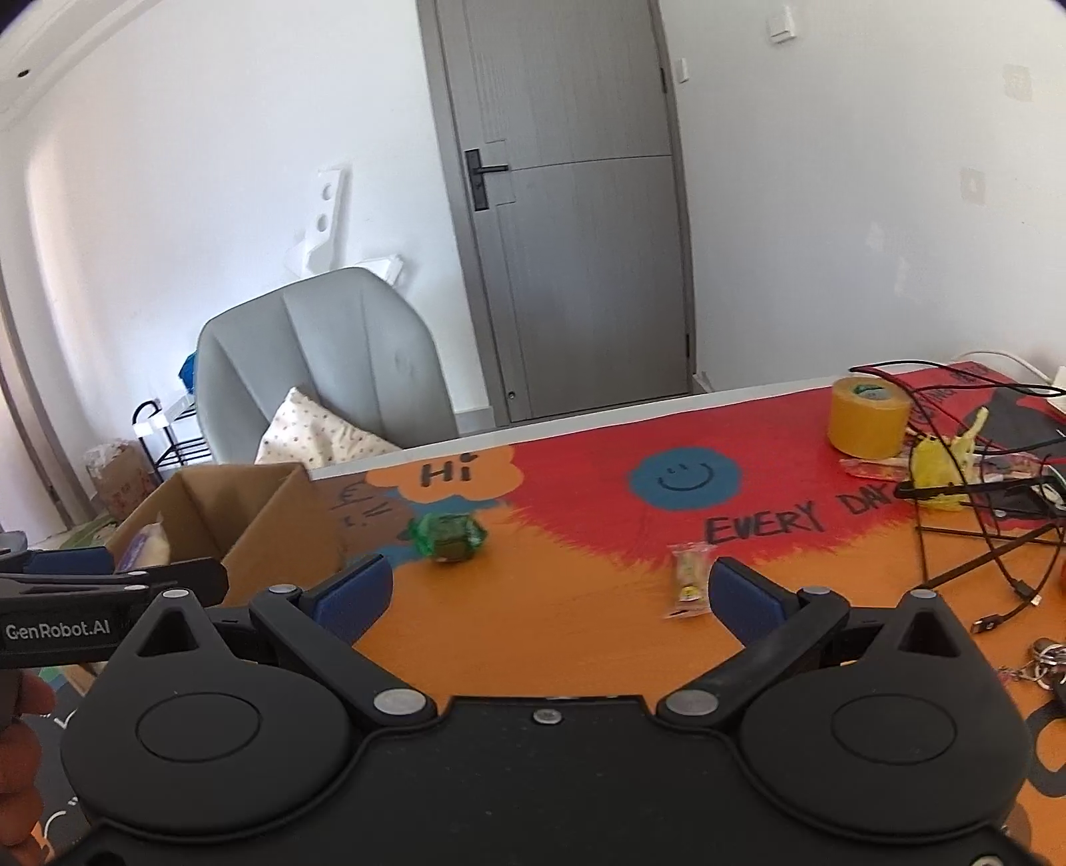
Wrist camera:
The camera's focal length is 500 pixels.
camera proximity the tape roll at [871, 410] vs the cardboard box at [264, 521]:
cardboard box
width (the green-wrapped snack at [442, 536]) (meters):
0.034
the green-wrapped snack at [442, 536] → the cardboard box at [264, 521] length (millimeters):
122
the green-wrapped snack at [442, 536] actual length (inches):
2.0
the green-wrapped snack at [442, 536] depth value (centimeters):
33.1
